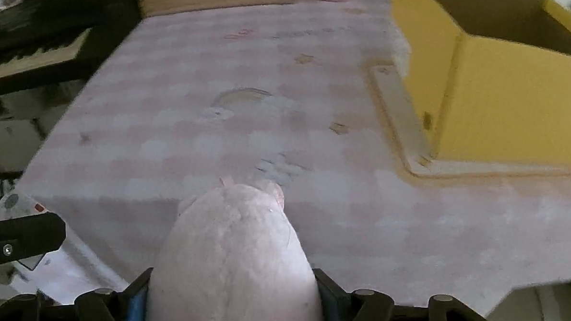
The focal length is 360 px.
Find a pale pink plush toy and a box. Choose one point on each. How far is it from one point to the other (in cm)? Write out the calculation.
Pale pink plush toy: pixel (233, 301), depth ≈ 10.1 cm
Box: pixel (505, 78), depth ≈ 20.0 cm
Difference in the image plane ≈ 23.3 cm
Depth difference = 20.0 − 10.1 = 9.9 cm
Straight-line distance = √(difference in the image plane² + depth difference²) = √(23.3² + 9.9²) = 25.3 cm
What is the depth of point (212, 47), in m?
0.47
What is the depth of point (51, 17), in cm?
64.4
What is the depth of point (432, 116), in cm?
27.1
